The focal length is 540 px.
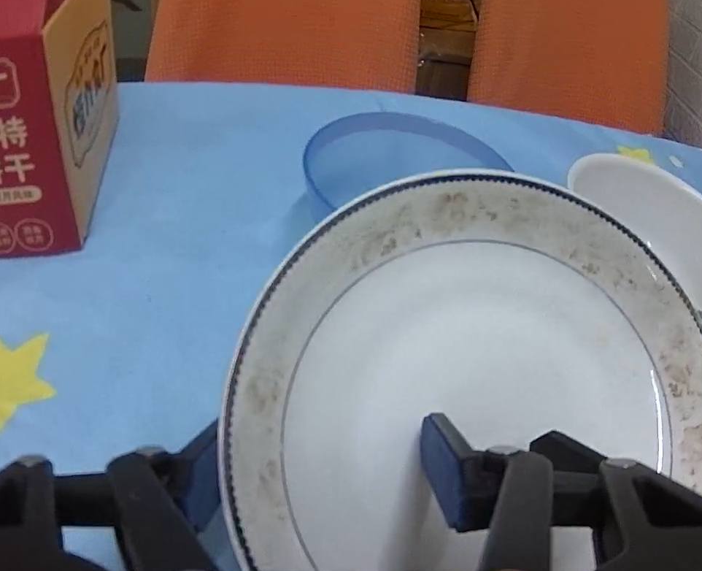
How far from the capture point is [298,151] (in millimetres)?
304

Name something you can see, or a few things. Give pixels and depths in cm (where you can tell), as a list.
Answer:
- blue plastic bowl (338, 158)
- white ribbed bowl (658, 239)
- table (118, 336): 20.3 cm

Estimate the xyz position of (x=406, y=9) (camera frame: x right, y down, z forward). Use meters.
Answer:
(0.074, -0.370, 0.662)

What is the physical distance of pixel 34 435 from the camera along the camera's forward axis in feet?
0.551

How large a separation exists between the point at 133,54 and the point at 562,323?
53.18 inches

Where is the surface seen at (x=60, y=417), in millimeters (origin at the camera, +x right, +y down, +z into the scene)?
(-107, 48, 175)

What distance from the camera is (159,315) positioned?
214mm

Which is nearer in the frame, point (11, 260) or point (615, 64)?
point (11, 260)

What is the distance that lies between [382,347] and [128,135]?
0.221 m

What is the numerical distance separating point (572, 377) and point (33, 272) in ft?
0.749

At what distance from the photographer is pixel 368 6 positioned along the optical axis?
26.13 inches

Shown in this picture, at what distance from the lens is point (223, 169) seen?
0.283 m

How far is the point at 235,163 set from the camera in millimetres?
289

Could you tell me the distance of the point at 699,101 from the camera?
0.856m

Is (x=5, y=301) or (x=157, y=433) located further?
(x=5, y=301)

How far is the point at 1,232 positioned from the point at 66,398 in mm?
88

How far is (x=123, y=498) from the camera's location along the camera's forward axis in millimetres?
80

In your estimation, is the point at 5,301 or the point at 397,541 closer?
the point at 397,541
